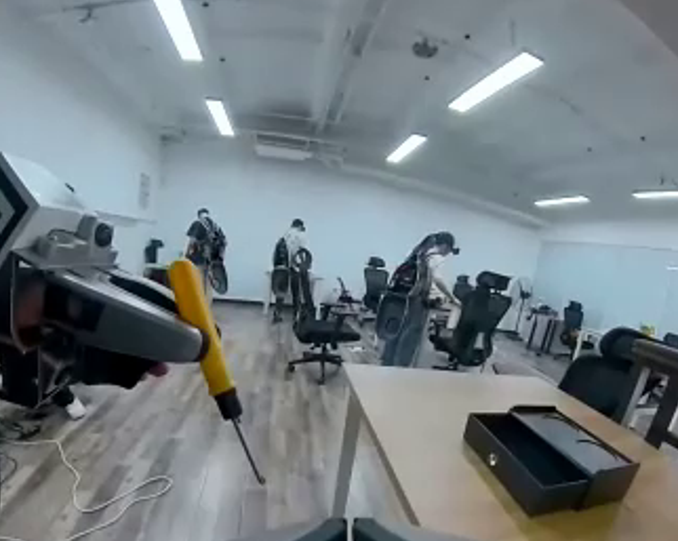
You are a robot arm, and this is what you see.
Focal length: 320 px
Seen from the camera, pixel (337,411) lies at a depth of 214.9 cm.
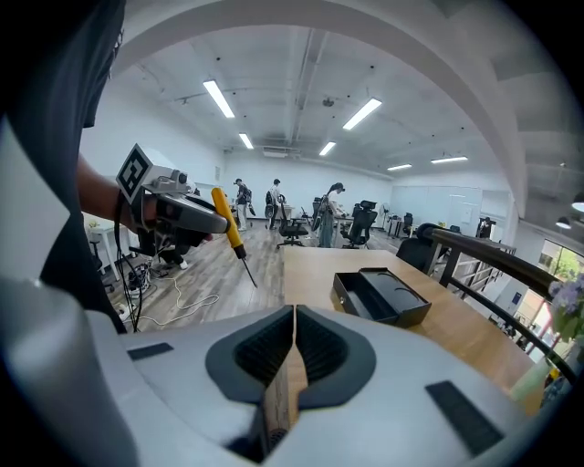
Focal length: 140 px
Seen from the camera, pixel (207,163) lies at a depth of 392.8 cm.
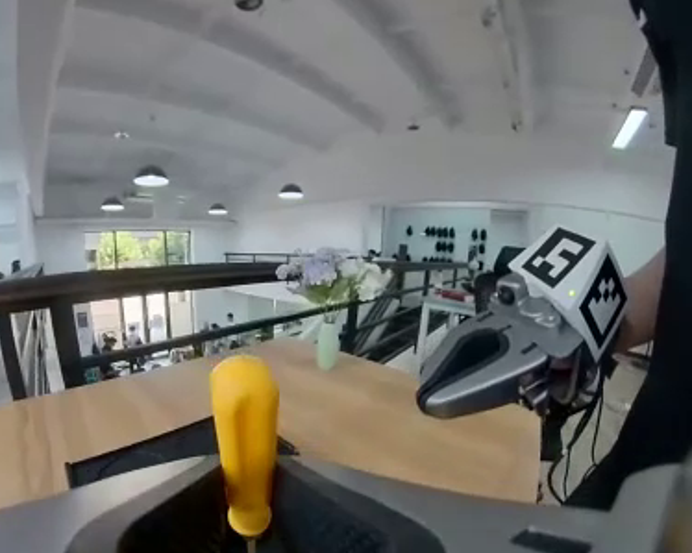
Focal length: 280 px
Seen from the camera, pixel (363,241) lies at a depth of 683.8 cm.
